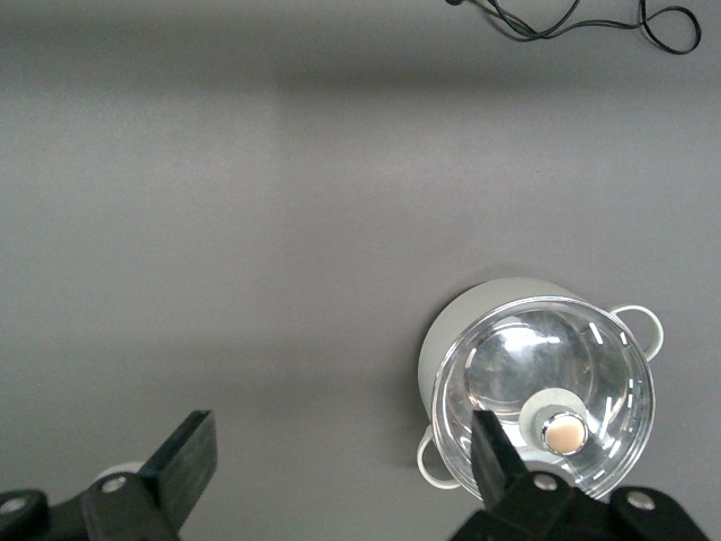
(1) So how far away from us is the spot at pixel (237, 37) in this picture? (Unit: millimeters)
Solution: It's 544 mm away.
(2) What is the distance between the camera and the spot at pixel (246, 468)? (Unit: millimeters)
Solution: 617 mm from the camera.
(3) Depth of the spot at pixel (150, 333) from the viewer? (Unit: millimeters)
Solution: That's 594 mm.
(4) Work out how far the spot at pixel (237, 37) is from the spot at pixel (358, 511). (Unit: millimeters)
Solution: About 662 mm, straight-line.
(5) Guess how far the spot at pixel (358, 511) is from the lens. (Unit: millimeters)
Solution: The spot at pixel (358, 511) sits about 624 mm away.
